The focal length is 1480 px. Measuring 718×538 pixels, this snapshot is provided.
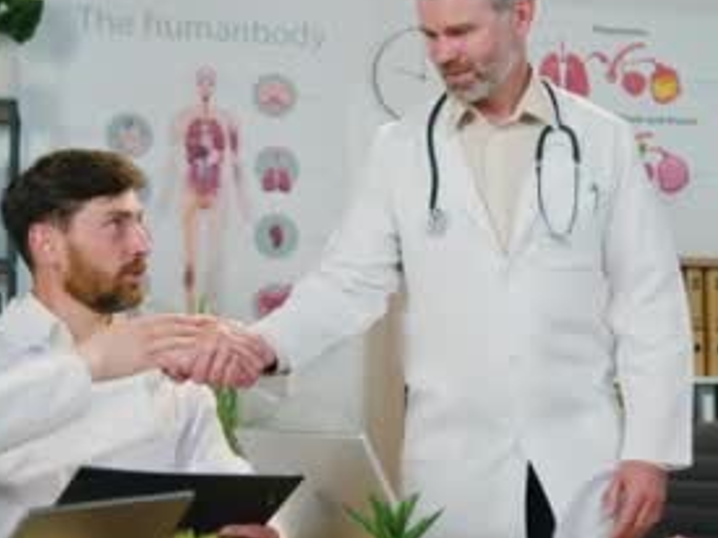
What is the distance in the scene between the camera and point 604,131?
8.10 ft

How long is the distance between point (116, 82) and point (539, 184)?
2.65 m

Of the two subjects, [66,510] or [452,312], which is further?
[452,312]

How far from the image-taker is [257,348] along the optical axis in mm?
2424

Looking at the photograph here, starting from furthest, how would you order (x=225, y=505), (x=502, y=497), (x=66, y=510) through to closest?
(x=502, y=497)
(x=225, y=505)
(x=66, y=510)

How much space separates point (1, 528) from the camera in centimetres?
239

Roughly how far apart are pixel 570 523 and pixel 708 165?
3.20 meters

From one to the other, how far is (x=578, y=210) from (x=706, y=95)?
10.0 feet

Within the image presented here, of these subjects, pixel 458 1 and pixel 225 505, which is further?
pixel 458 1

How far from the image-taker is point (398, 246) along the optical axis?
2.58 meters

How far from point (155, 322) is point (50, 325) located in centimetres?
79

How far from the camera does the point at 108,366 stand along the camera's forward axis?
1800 millimetres

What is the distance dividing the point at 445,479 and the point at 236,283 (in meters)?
2.53

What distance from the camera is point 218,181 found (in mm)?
4841

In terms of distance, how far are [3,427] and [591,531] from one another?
1.01 m

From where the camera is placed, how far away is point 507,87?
2502 millimetres

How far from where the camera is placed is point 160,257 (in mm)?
4784

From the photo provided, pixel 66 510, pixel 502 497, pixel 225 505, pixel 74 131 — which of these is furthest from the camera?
pixel 74 131

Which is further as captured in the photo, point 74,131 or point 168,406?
point 74,131

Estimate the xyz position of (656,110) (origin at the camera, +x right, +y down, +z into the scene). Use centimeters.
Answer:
(106, -57, 523)

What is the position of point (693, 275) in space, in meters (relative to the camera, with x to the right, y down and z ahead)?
(1.12, 0.02, 4.90)

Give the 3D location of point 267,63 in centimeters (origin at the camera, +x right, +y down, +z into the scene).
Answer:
(-29, -67, 491)

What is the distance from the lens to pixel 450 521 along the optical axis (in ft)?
7.81
